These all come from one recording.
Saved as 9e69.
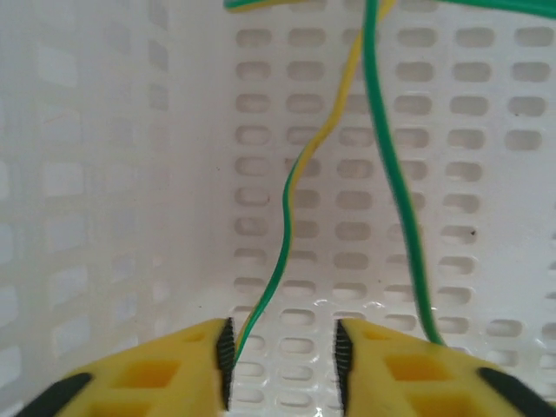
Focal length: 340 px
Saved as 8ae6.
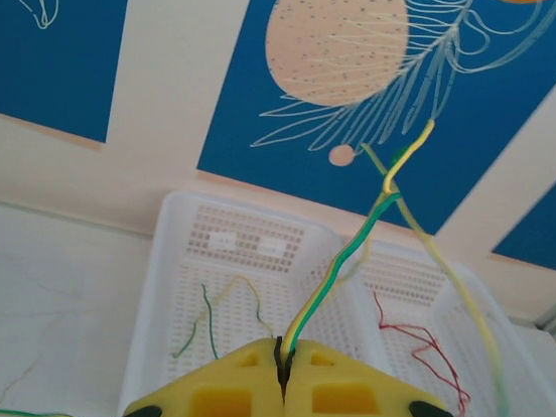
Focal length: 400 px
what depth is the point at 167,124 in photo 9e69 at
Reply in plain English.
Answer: Somewhere near 9.2 cm.
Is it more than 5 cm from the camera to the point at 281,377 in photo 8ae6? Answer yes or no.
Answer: yes
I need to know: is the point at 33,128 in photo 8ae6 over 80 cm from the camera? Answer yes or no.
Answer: no
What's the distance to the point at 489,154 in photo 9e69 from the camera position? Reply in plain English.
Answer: About 9.6 cm.
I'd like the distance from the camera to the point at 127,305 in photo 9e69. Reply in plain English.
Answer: 8.5 cm or so.
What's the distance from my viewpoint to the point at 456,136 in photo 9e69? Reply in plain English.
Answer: Somewhere near 9.6 cm.
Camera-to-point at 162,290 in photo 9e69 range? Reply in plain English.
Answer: Somewhere near 9.7 cm.
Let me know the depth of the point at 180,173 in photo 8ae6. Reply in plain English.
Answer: Close to 56.3 cm.
